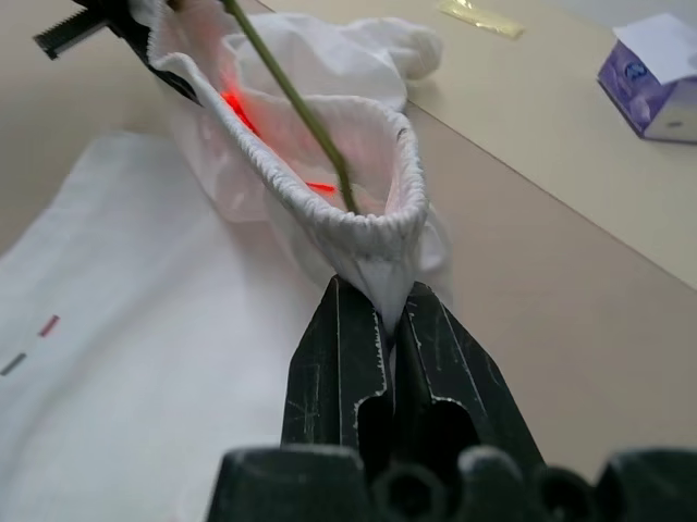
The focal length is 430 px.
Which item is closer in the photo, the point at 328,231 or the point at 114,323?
the point at 328,231

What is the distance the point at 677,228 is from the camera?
0.33 metres

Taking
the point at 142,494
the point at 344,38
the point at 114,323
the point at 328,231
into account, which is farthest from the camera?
the point at 344,38

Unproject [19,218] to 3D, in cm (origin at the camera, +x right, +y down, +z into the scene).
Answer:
(-21.2, -2.8, 27.3)

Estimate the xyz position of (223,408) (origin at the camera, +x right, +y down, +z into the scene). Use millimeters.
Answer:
(-58, 70, 204)

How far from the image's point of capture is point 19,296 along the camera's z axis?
239mm

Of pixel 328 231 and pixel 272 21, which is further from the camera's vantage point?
pixel 272 21

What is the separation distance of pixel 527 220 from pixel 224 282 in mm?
222

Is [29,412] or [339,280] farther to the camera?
[29,412]

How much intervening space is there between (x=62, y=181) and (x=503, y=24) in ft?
1.79

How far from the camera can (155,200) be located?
11.59 inches

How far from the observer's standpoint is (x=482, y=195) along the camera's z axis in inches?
13.11

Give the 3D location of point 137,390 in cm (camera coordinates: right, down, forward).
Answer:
(-10.2, 6.4, 20.8)

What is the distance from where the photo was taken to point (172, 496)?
0.17 meters

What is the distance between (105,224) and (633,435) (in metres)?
0.33

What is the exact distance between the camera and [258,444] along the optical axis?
0.635 ft

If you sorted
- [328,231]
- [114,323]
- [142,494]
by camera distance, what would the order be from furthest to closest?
[114,323], [142,494], [328,231]

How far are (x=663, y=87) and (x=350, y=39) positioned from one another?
0.963 ft

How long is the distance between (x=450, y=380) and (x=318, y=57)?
299 millimetres

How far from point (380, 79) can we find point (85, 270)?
0.789 feet

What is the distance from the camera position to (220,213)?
288mm

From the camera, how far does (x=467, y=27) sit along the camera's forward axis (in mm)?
542

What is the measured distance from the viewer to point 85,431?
19.2 cm
